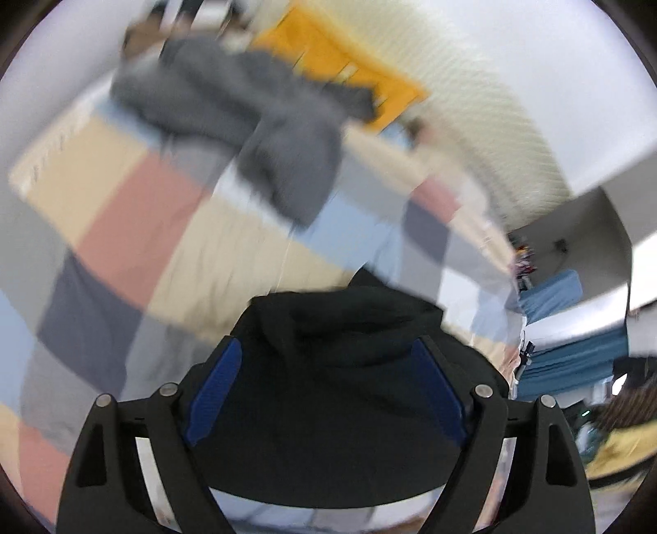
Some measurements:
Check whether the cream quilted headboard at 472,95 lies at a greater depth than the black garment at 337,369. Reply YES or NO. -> YES
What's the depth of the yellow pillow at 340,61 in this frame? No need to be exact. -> 67 cm
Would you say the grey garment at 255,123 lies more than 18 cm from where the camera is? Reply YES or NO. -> YES
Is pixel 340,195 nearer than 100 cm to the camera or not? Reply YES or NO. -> YES
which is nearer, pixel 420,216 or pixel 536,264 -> pixel 420,216
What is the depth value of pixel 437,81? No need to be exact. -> 72 cm
